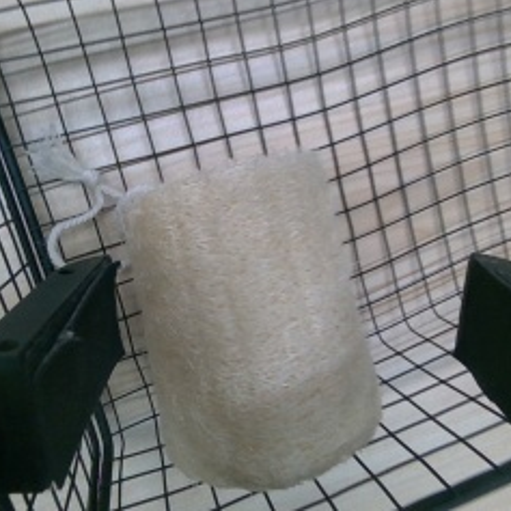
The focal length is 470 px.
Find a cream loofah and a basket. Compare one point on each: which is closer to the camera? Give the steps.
Cream loofah: at (268, 395), depth ≈ 11.1 cm
Basket: at (492, 111), depth ≈ 18.9 cm
Compare the depths: 11.1 < 18.9
Closer: cream loofah
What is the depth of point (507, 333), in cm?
8.3
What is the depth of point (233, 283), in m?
0.110
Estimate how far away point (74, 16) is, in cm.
14.7
